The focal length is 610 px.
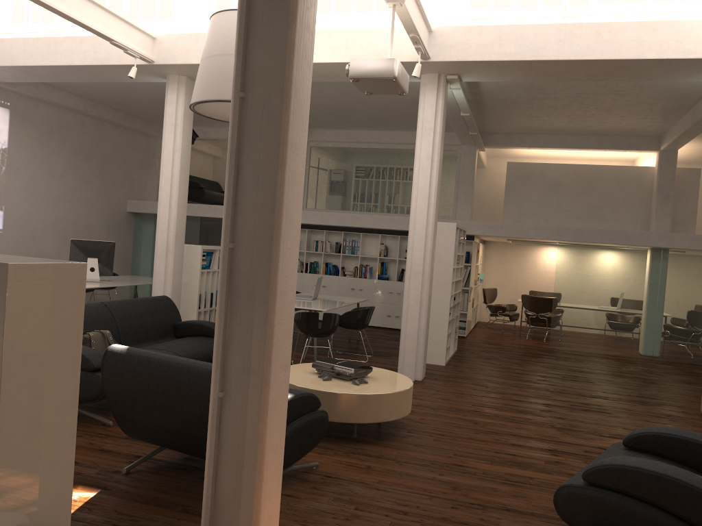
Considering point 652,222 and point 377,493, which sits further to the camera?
point 652,222

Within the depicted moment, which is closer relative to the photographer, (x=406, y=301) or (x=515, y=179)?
(x=406, y=301)

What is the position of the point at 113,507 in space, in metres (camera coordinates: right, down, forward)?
(-1.80, 1.86, 4.61)

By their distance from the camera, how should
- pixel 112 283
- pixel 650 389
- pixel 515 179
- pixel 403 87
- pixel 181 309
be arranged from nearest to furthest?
pixel 403 87, pixel 650 389, pixel 181 309, pixel 112 283, pixel 515 179

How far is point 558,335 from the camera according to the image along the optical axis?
48.9ft

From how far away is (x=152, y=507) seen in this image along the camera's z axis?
466 cm

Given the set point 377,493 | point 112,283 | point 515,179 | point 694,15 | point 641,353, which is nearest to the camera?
point 377,493

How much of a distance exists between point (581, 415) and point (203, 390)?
599cm

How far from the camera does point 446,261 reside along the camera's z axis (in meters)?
11.5

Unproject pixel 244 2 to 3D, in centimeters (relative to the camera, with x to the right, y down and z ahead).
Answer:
(-67, -164, 383)

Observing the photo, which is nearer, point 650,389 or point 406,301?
point 406,301

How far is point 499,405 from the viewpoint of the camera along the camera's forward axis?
8747 mm

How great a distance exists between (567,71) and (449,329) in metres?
5.28

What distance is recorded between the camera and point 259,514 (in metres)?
3.86

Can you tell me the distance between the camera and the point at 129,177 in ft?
58.6

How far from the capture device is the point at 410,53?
9208 millimetres

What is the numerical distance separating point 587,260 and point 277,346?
491 inches

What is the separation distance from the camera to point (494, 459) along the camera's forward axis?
6366 millimetres

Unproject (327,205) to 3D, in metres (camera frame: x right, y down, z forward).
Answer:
(-0.67, -1.64, 17.24)

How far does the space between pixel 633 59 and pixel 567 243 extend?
7.00m

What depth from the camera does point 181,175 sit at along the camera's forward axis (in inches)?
443

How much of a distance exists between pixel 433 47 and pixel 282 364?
6.64 metres

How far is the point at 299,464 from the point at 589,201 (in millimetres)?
12632
